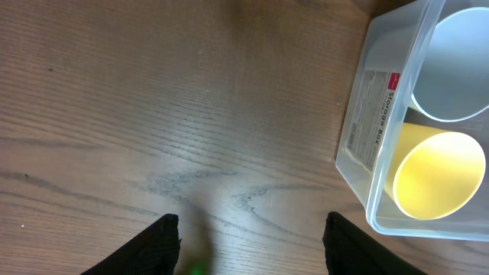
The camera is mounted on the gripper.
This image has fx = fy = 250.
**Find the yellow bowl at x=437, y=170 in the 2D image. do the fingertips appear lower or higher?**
The fingertips are lower in the 2D image.

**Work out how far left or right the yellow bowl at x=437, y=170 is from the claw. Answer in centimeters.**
17.4 cm right to line up with the yellow bowl at x=437, y=170.

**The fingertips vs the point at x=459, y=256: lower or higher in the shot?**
In the shot, the fingertips appear higher than the point at x=459, y=256.

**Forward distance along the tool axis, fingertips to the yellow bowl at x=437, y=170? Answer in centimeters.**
The yellow bowl at x=437, y=170 is 11.6 cm ahead.

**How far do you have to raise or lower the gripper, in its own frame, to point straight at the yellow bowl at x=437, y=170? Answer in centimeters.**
The gripper's vertical error to the yellow bowl at x=437, y=170, expressed in its own frame, is 5.2 cm down.

